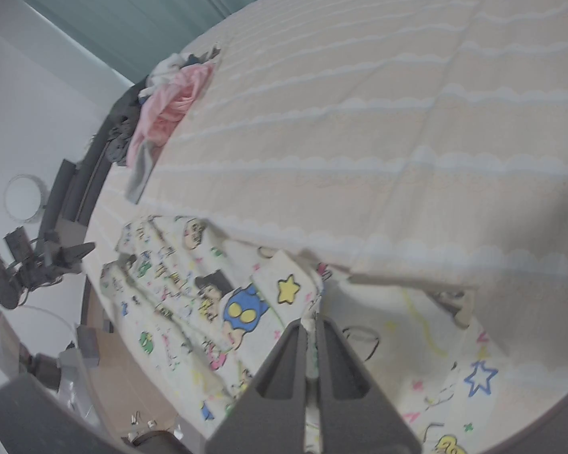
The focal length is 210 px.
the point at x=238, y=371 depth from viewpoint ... 18 cm
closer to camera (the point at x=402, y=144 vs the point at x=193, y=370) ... The point at x=402, y=144
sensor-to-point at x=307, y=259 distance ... 18 cm
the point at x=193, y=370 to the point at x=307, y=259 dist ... 19 cm
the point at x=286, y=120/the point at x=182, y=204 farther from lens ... The point at x=182, y=204
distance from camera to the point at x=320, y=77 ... 24 cm
